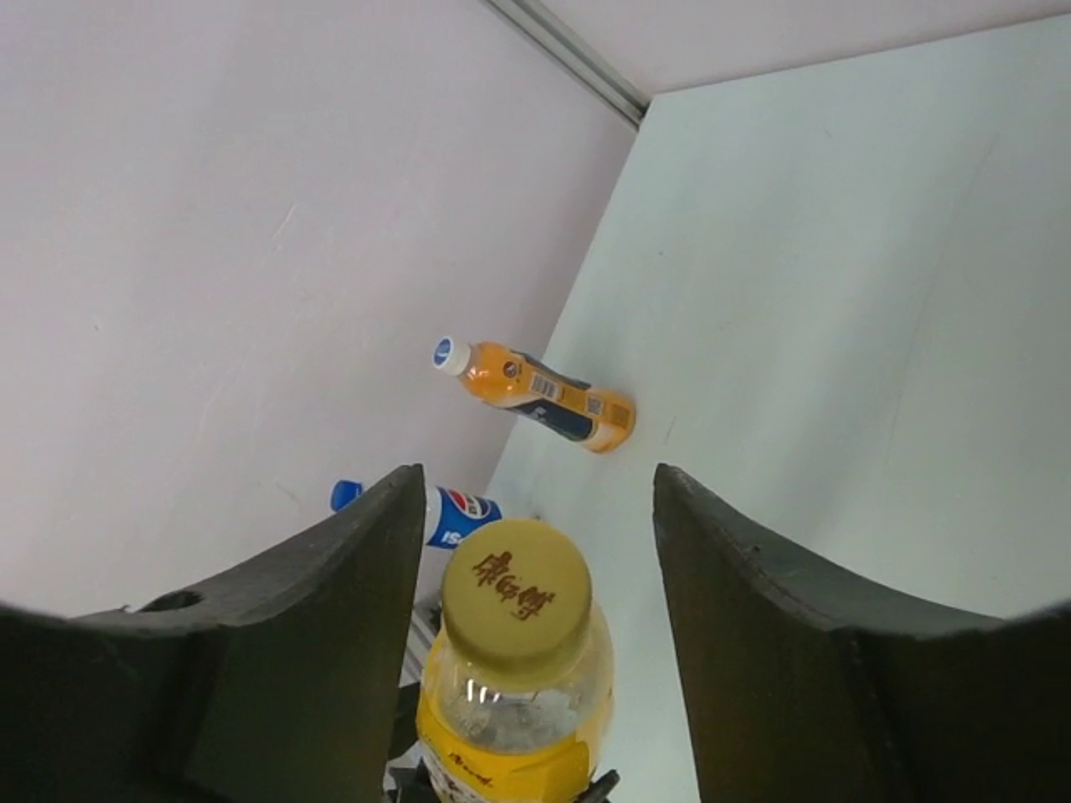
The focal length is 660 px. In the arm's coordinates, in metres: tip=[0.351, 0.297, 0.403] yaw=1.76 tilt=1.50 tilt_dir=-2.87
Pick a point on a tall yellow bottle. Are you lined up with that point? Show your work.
Tall yellow bottle: at (514, 710)
Where the gripper would land if lowered vertically: (1051, 681)
Error right in the image ≈ -0.024 m
Error up in the image ≈ -0.044 m
Image right, in the arm's axes = (cos(yaw), sin(yaw)) = (cos(1.76), sin(1.76)) = (-0.188, 0.982)
Image up, in the arm's axes = (-sin(yaw), cos(yaw)) = (-0.982, -0.188)
Move = error right * image right + error up * image up = -0.024 * (-0.188, 0.982) + (-0.044) * (-0.982, -0.188) = (0.048, -0.015) m
Target = tip + move = (0.351, 0.297) + (0.048, -0.015) = (0.399, 0.282) m
Length of the move = sqrt(0.048^2 + (-0.015)^2) = 0.050 m
Lined up (within 0.02 m)? 0.050 >= 0.02, so no
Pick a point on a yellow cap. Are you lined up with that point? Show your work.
Yellow cap: at (519, 581)
Where the gripper would land if lowered vertically: (1051, 681)
Error right in the image ≈ 0.003 m
Error up in the image ≈ -0.026 m, ignoring height (the point only appears above the landing spot because of the viewpoint)
Image right, in the arm's axes = (cos(yaw), sin(yaw)) = (cos(1.76), sin(1.76)) = (-0.188, 0.982)
Image up, in the arm's axes = (-sin(yaw), cos(yaw)) = (-0.982, -0.188)
Move = error right * image right + error up * image up = 0.003 * (-0.188, 0.982) + (-0.026) * (-0.982, -0.188) = (0.025, 0.008) m
Target = tip + move = (0.351, 0.297) + (0.025, 0.008) = (0.376, 0.305) m
Length of the move = sqrt(0.025^2 + 0.008^2) = 0.026 m
Lined up (within 0.02 m)? 0.026 >= 0.02, so no
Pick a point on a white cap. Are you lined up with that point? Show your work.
White cap: at (452, 358)
Where the gripper would land if lowered vertically: (1051, 681)
Error right in the image ≈ -0.281 m
Error up in the image ≈ 0.267 m
Image right, in the arm's axes = (cos(yaw), sin(yaw)) = (cos(1.76), sin(1.76)) = (-0.188, 0.982)
Image up, in the arm's axes = (-sin(yaw), cos(yaw)) = (-0.982, -0.188)
Move = error right * image right + error up * image up = -0.281 * (-0.188, 0.982) + 0.267 * (-0.982, -0.188) = (-0.209, -0.326) m
Target = tip + move = (0.351, 0.297) + (-0.209, -0.326) = (0.142, -0.029) m
Length of the move = sqrt((-0.209)^2 + (-0.326)^2) = 0.387 m
Lined up (within 0.02 m)? 0.387 >= 0.02, so no
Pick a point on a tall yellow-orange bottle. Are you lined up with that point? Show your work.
Tall yellow-orange bottle: at (504, 377)
Where the gripper would land if lowered vertically: (1051, 681)
Error right in the image ≈ -0.268 m
Error up in the image ≈ 0.262 m
Image right, in the arm's axes = (cos(yaw), sin(yaw)) = (cos(1.76), sin(1.76)) = (-0.188, 0.982)
Image up, in the arm's axes = (-sin(yaw), cos(yaw)) = (-0.982, -0.188)
Move = error right * image right + error up * image up = -0.268 * (-0.188, 0.982) + 0.262 * (-0.982, -0.188) = (-0.207, -0.312) m
Target = tip + move = (0.351, 0.297) + (-0.207, -0.312) = (0.144, -0.015) m
Length of the move = sqrt((-0.207)^2 + (-0.312)^2) = 0.374 m
Lined up (within 0.02 m)? 0.374 >= 0.02, so no
